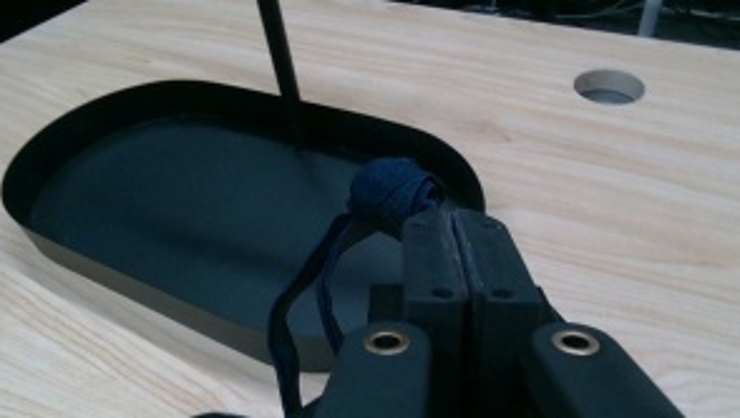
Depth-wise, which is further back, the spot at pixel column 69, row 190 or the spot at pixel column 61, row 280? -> the spot at pixel column 69, row 190
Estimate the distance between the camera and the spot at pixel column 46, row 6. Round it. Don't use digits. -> one hundred nine centimetres
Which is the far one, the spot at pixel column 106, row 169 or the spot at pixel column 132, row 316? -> the spot at pixel column 106, row 169
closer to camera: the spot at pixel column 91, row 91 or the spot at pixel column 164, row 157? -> the spot at pixel column 164, row 157
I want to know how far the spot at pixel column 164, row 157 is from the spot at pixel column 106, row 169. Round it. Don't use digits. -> four centimetres
